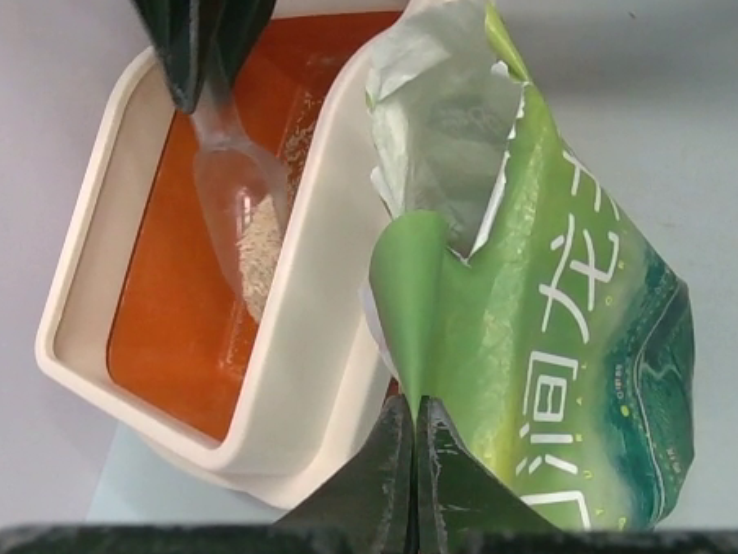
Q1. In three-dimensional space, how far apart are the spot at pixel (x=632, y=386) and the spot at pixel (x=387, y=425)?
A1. 183 millimeters

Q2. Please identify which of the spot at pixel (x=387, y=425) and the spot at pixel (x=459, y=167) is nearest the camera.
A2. The spot at pixel (x=387, y=425)

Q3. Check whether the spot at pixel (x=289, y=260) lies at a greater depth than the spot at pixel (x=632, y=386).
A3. Yes

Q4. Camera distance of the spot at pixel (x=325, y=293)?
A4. 359 millimeters

